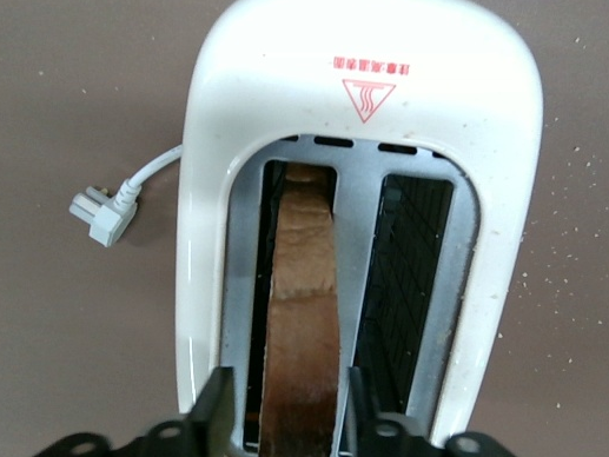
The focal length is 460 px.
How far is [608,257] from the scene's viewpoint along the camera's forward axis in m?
0.33

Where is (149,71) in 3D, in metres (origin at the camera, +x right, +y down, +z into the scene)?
(-0.101, -0.102, 0.296)

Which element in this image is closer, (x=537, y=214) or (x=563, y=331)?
(x=537, y=214)

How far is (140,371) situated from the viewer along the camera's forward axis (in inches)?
14.78

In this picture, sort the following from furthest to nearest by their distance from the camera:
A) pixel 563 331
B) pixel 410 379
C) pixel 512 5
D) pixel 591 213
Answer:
pixel 563 331, pixel 591 213, pixel 512 5, pixel 410 379

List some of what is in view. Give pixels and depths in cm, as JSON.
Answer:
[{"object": "toast slice", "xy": [303, 319], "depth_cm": 12.1}]

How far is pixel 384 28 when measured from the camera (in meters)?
0.14

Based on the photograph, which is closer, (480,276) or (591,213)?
(480,276)

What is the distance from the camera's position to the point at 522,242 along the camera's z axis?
33.1 centimetres

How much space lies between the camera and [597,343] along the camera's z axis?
0.36 metres

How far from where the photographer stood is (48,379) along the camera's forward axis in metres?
0.38

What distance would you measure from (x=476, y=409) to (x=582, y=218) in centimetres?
17.9

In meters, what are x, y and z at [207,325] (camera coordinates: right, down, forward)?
(-0.037, 0.037, 0.176)

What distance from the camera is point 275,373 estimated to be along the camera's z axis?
112 millimetres

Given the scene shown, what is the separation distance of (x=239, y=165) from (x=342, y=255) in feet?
0.16

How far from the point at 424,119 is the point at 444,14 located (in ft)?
0.11

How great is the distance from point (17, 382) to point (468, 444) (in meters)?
0.40

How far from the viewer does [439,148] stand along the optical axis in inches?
5.89
